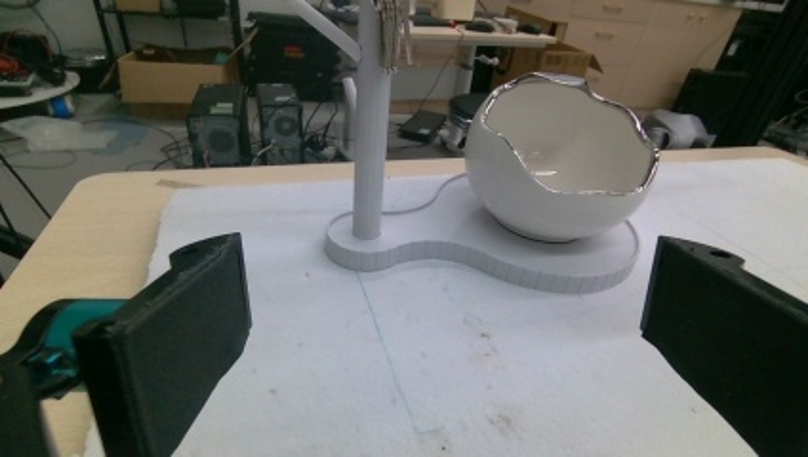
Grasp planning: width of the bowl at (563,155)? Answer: 0.126m
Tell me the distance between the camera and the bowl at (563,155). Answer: 0.356m
